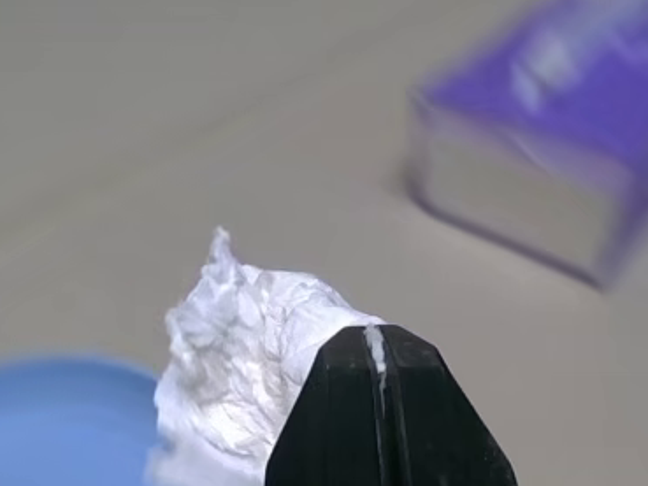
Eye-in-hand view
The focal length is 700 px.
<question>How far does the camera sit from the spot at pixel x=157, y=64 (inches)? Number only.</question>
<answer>20.5</answer>
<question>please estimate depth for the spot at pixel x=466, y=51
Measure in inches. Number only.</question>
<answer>18.0</answer>
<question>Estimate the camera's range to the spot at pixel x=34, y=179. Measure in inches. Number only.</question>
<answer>16.9</answer>
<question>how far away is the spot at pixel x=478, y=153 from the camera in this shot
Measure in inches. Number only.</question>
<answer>11.8</answer>
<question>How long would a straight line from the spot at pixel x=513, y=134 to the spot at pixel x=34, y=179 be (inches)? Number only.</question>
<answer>11.6</answer>
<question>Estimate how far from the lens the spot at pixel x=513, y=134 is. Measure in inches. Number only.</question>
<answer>11.0</answer>
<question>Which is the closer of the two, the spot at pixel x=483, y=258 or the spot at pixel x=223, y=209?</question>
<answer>spot at pixel x=483, y=258</answer>
